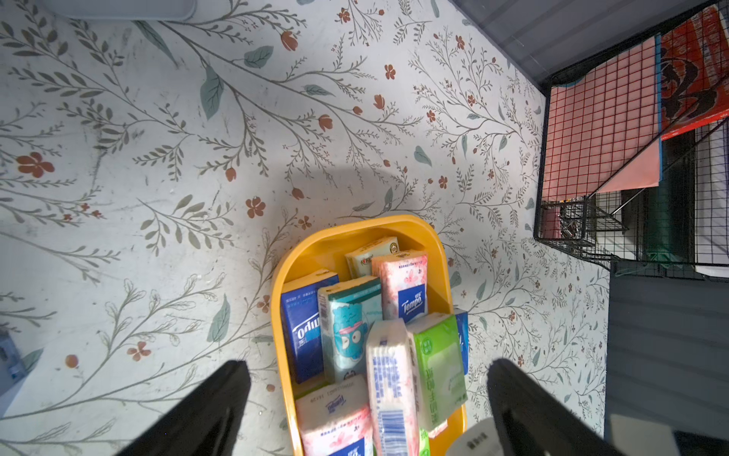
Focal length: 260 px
State the up/down offset of the green packet near (439, 383) from the gripper's pointing line in the gripper's frame. (Unit: centimetres) A rough figure will do.
Answer:
Down: 10 cm
Along the gripper's forward direction, how far do the fingertips have left to the green packet near (439, 383), in centimetres? A rough figure will do.
Answer:
7 cm
How far laterally do the gripper fingers have to travel to be aligned with the green packet near (439, 383), in centimetres? A rough figure will do.
Answer:
Right: 6 cm
